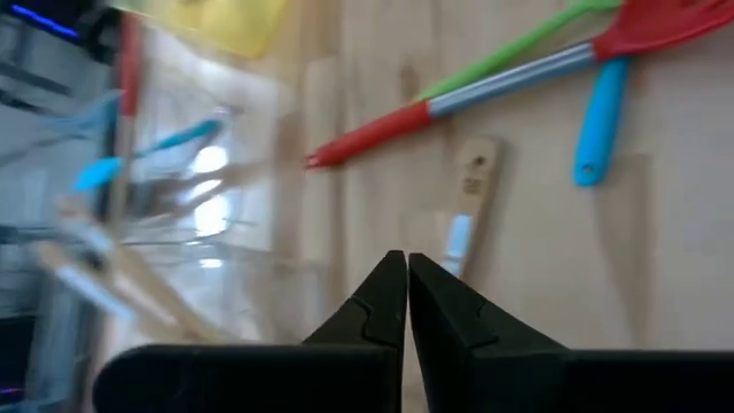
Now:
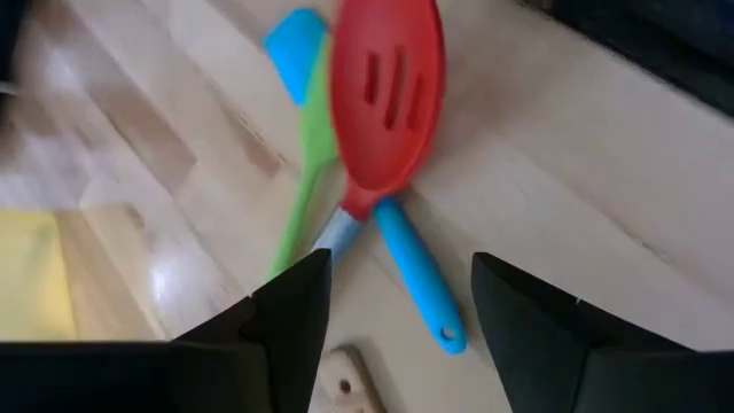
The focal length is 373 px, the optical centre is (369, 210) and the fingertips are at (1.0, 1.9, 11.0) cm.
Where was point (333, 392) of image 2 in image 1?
[465, 160]
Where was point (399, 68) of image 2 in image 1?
out of view
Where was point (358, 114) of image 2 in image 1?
out of view
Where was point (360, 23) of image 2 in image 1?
out of view
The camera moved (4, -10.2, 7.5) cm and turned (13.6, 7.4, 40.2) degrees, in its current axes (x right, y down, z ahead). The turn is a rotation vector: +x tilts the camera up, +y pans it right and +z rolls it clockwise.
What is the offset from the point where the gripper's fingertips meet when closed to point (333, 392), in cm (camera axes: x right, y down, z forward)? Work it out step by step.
Match in image 1: (465, 160)
Lens distortion: small
Corrected for the turn = (465, 160) rotated by (-13.6, -7.4, -40.2) degrees = (394, 210)
Disparity in y = 210 - 392 = -182 px
Pixels from centre = 210 - 210 = 0 px
Depth = (focal length * move down - pixels from centre * move ahead) / disparity = (373 * (-10.2) - 0 * 7.5) / (-182) = (-3804.6 - 0) / (-182) = -3804.6 / (-182) = 20.9 cm
Right of the camera = (x - centre x) * depth / focal length = (333 - 369) * 20.9 / 373 = -2.0 cm
Down from the camera = (y - centre y) * depth / focal length = (392 - 210) * 20.9 / 373 = 10.2 cm
Offset = (right, down, depth) - fingertips = (-2.0, 10.2, 20.9) - (1.0, 1.9, 11.0) = (-3.0, 8.3, 9.9) cm
Between the fingers? no
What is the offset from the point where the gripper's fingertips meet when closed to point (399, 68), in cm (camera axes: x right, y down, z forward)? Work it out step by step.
Match in image 1: out of view, so can't triangulate
Depth by eye ≈ 15.2 cm
Right of the camera = (x - centre x) * depth / focal length = (399 - 369) * 15.2 / 373 = 1.2 cm
Down from the camera = (y - centre y) * depth / focal length = (68 - 210) * 15.2 / 373 = -5.8 cm
Offset = (right, down, depth) - fingertips = (1.2, -5.8, 15.2) - (1.0, 1.9, 11.0) = (0.2, -7.7, 4.2) cm
Between the fingers? no
